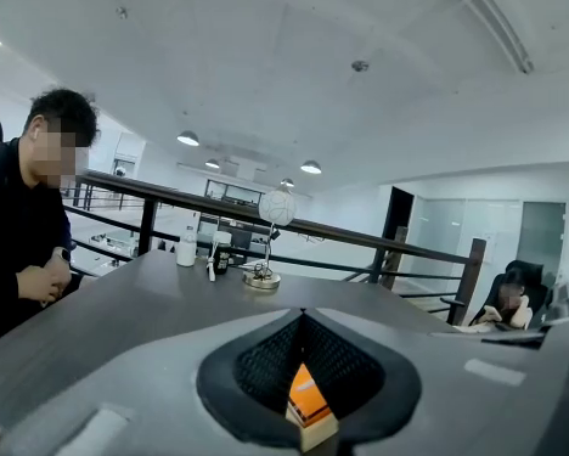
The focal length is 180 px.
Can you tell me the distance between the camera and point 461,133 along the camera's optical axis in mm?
1685

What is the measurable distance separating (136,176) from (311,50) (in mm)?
5061

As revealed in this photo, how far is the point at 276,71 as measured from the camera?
2589mm

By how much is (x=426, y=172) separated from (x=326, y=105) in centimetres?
226.7

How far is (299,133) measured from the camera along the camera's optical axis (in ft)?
13.58

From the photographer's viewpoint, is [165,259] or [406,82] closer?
[165,259]

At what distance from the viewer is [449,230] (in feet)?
10.74

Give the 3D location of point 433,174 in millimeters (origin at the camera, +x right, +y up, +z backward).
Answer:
(2187, 787, -2137)

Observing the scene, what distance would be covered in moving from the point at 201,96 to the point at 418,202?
18.999 ft

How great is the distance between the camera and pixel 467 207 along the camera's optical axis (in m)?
2.89

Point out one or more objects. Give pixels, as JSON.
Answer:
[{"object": "orange pack", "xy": [308, 395]}]

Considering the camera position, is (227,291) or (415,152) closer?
(227,291)

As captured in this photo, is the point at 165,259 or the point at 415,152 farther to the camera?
the point at 415,152

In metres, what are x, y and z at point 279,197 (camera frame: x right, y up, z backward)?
(-0.019, 0.100, -0.599)

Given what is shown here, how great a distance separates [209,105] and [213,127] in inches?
30.87

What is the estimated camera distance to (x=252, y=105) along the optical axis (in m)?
3.51

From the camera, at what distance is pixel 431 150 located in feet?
7.15

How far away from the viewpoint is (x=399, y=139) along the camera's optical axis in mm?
2790
